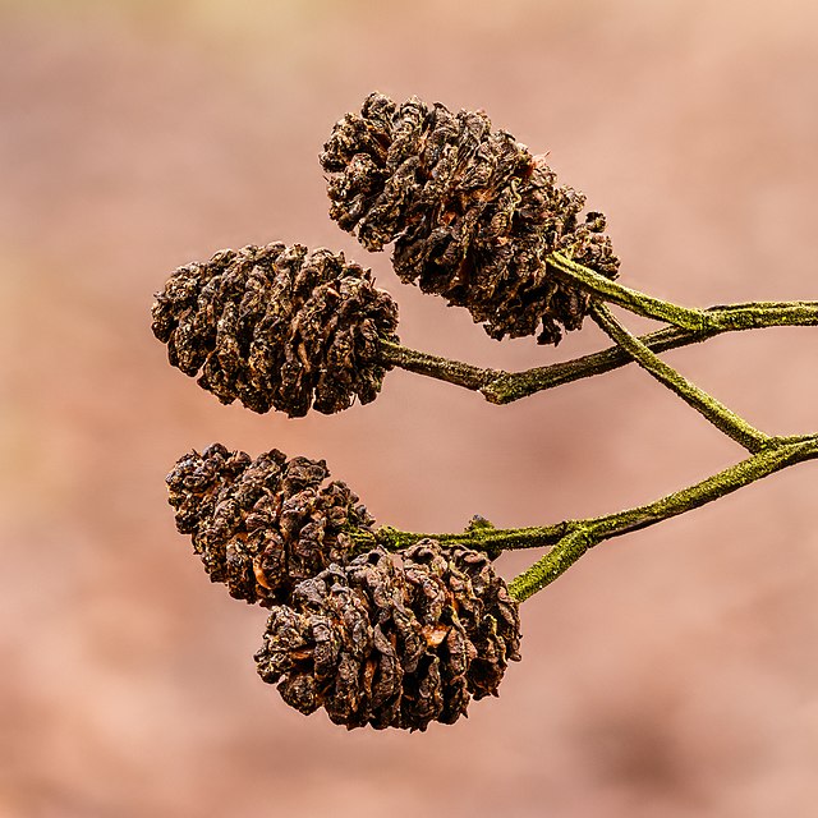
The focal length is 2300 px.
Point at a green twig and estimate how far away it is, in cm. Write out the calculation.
Position in the image: (679, 382)
Edge pixels: (591, 311), (762, 447)
Size in pixels = sqrt((762 - 591)**2 + (447 - 311)**2) = 218 px
Real size ~ 1.2 cm
Distance = focal length * real size / size in pixels = 2300 * 1.2 / 218 = 12.7 cm
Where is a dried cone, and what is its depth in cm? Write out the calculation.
Position in the image: (464, 214)
Edge pixels: (336, 124), (587, 298)
Size in pixels = sqrt((587 - 336)**2 + (298 - 124)**2) = 305 px
Real size ~ 1.6 cm
Distance = focal length * real size / size in pixels = 2300 * 1.6 / 305 = 12.1 cm
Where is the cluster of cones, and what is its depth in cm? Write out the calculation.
Position in the image: (336, 359)
Edge pixels: (311, 712), (423, 104)
Size in pixels = sqrt((423 - 311)**2 + (712 - 104)**2) = 618 px
Real size ~ 3.3 cm
Distance = focal length * real size / size in pixels = 2300 * 3.3 / 618 = 12.3 cm
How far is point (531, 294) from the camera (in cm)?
12.6
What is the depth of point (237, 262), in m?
0.127
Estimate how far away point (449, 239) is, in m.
0.119
